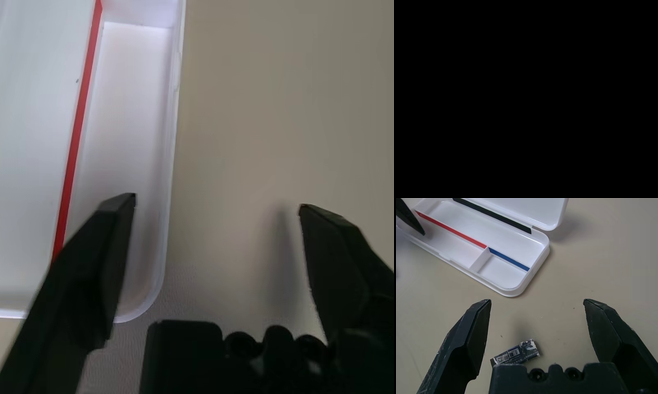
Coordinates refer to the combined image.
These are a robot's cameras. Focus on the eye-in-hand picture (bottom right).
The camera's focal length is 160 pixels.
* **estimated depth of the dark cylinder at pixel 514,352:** 13.9 cm
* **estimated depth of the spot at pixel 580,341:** 14.9 cm
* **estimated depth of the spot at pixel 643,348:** 7.1 cm
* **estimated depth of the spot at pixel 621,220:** 20.0 cm
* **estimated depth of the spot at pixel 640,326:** 14.9 cm
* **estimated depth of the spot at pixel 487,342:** 15.7 cm
